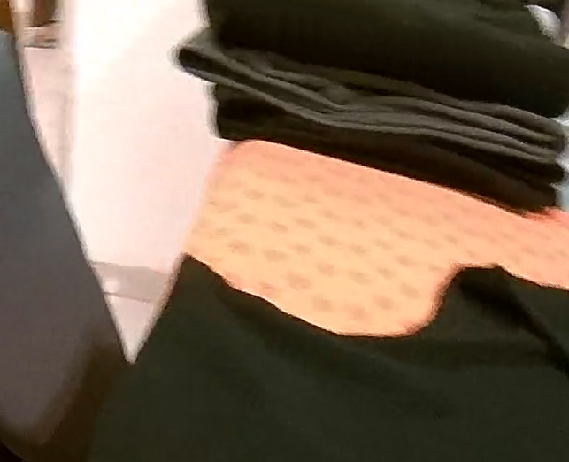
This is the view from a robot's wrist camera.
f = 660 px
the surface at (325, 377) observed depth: 10 inches
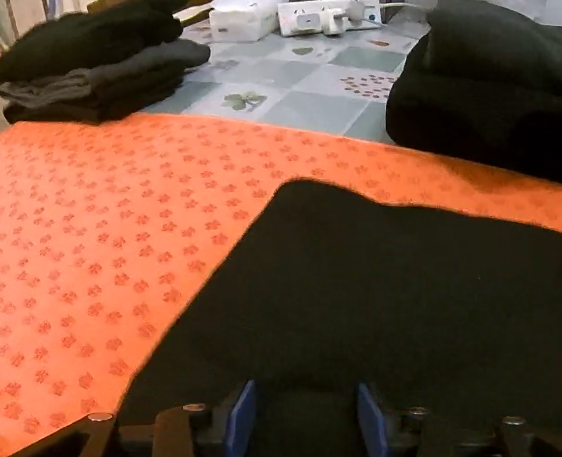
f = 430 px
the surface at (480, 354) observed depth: 6 inches
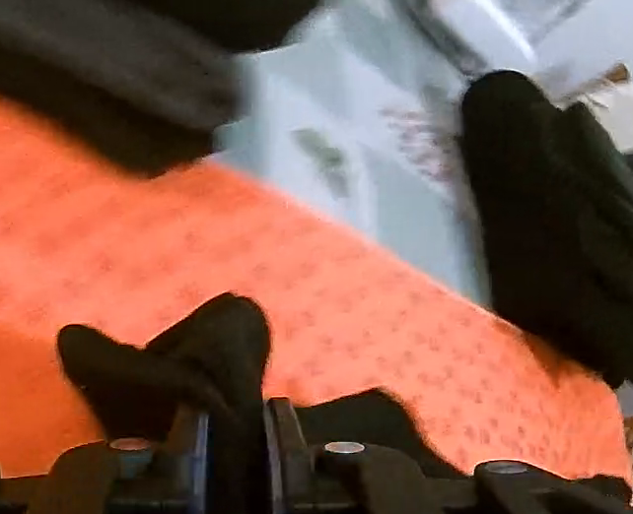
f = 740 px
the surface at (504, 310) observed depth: 23 inches
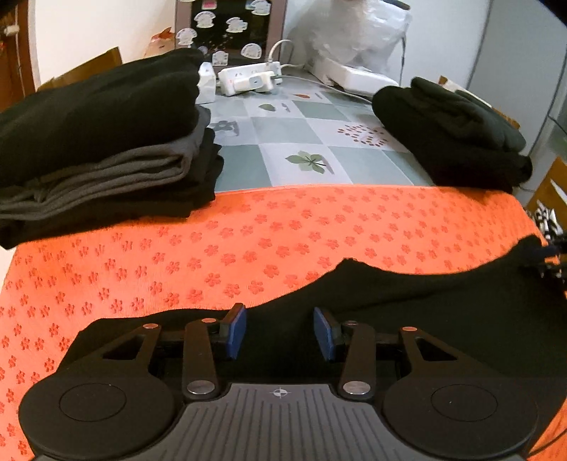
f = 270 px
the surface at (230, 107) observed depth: 17 inches
